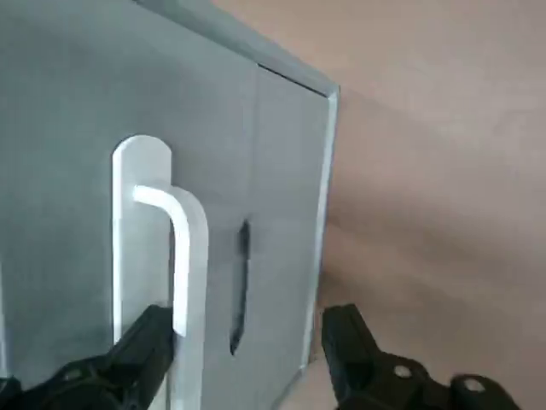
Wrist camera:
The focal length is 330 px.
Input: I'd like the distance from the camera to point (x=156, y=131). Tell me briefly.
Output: Close to 0.156 meters.
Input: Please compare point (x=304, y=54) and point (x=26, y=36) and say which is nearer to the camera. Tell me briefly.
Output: I'd say point (x=26, y=36).
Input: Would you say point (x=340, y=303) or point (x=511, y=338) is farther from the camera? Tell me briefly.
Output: Farther: point (x=340, y=303)
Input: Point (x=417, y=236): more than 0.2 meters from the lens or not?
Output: yep
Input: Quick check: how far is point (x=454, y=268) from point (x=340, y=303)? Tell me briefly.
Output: Looks like 0.128 meters.
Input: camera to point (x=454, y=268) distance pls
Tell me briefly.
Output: Approximately 0.322 meters.
